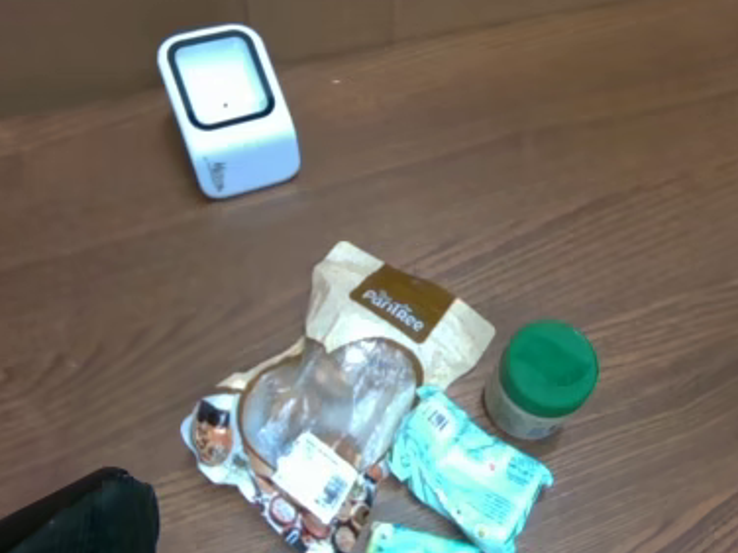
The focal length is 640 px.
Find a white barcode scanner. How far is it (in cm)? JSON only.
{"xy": [232, 112], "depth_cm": 53.3}
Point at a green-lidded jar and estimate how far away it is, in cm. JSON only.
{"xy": [540, 385], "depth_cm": 43.3}
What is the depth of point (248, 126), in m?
0.534
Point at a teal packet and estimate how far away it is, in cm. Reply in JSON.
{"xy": [472, 475], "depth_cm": 45.5}
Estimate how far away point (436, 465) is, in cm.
45.7
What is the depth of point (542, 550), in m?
0.461
